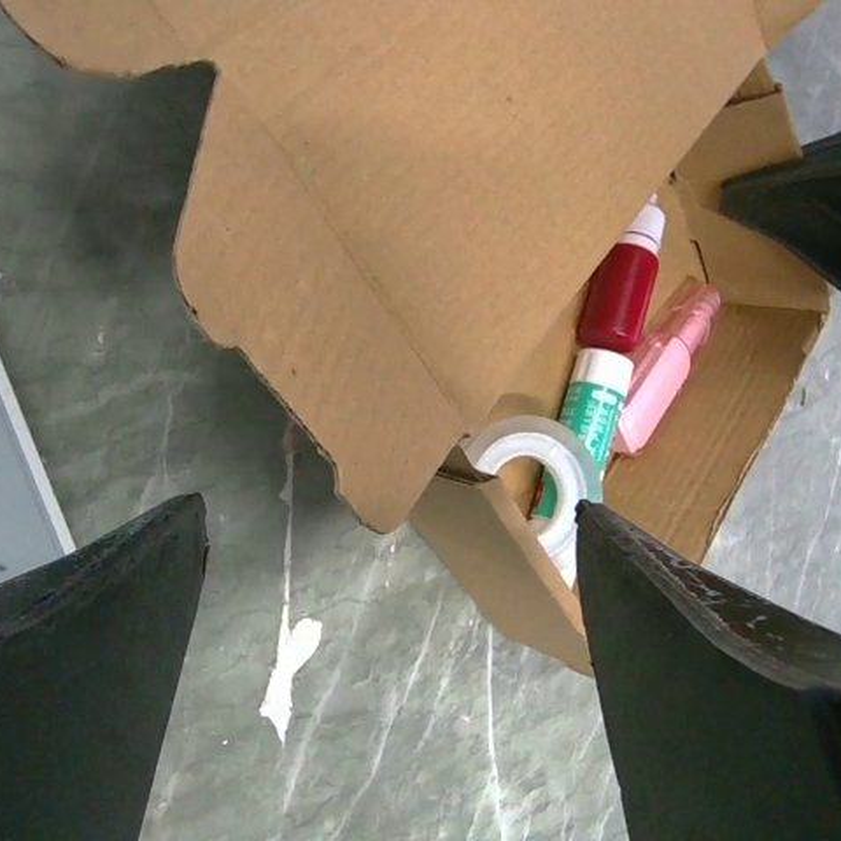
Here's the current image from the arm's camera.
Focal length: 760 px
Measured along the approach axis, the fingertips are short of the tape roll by 0.065 meters.
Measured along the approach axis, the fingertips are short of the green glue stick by 0.086 meters.
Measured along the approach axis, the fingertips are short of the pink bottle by 0.134 meters.
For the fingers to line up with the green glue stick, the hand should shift 0.063 meters right.
